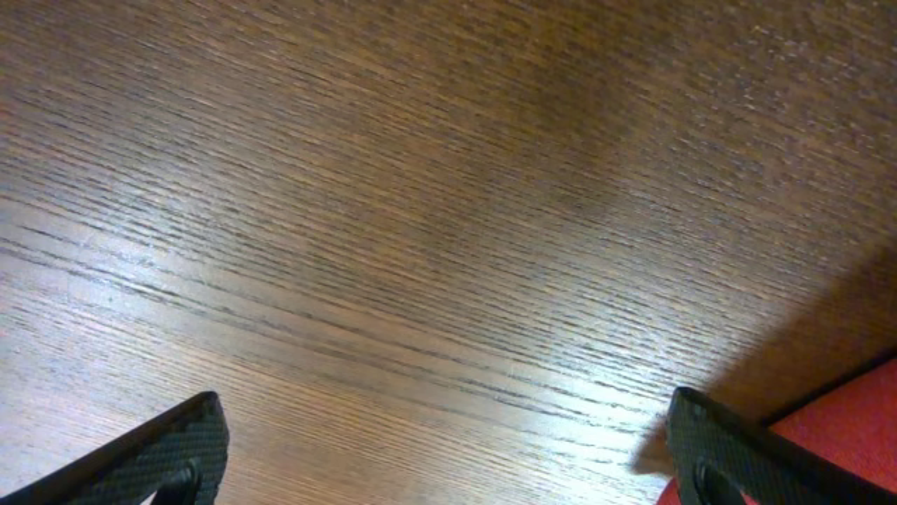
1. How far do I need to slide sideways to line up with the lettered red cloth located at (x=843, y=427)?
0.106 m right
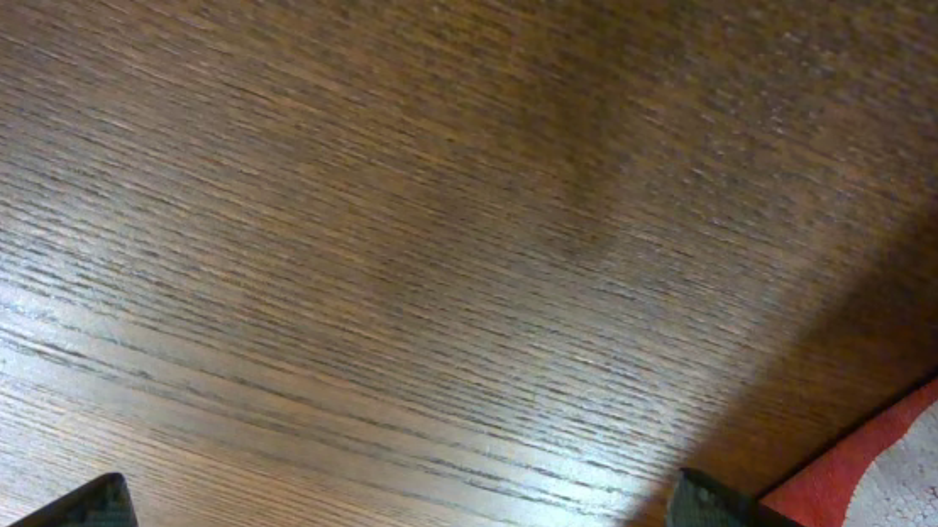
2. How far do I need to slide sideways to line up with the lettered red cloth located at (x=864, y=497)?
0.106 m right
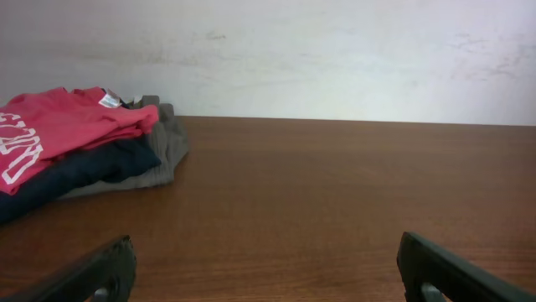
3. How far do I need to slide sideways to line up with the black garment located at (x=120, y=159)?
0.187 m left
